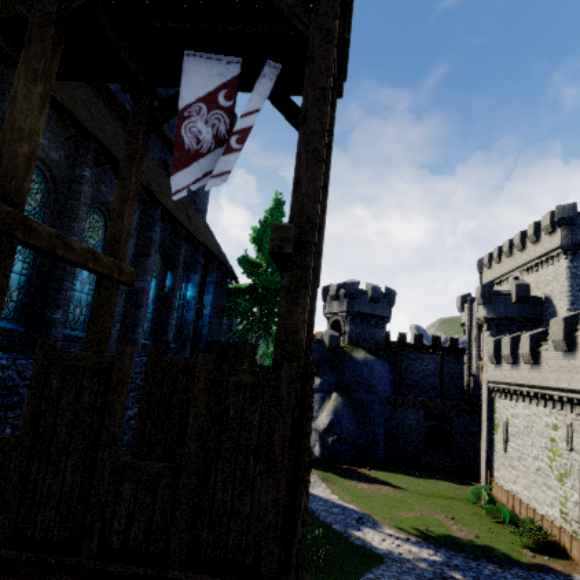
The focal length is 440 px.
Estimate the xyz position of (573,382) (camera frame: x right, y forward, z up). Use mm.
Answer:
(14817, 22424, -4798)

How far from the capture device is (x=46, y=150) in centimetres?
1106

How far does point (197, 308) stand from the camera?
80.4 ft

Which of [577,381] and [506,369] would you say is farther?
[506,369]

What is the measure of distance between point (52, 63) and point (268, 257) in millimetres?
22361

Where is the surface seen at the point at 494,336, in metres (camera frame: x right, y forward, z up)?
(19.73, 41.71, -4.36)

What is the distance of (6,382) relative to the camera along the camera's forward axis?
31.8 feet

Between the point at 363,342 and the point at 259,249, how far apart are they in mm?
22630

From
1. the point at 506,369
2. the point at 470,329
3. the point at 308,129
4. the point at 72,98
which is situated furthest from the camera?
the point at 470,329

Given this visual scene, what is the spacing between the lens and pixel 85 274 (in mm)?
13526

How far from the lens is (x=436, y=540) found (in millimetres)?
23122

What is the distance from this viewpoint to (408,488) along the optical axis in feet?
106

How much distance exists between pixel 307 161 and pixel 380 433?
39545 millimetres

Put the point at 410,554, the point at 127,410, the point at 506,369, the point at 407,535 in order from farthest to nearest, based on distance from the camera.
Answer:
the point at 506,369 → the point at 407,535 → the point at 410,554 → the point at 127,410

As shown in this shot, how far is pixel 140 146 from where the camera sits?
8866 mm

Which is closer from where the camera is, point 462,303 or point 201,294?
point 201,294

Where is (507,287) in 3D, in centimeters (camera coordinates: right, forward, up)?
(2444, 4818, 32)

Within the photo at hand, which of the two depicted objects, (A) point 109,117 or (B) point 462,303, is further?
(B) point 462,303

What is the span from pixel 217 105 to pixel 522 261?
4362 centimetres

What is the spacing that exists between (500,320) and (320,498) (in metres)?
24.3

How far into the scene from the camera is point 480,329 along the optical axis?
44.0 meters

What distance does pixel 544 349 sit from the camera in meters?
25.6

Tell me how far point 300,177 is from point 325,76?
1.42 metres
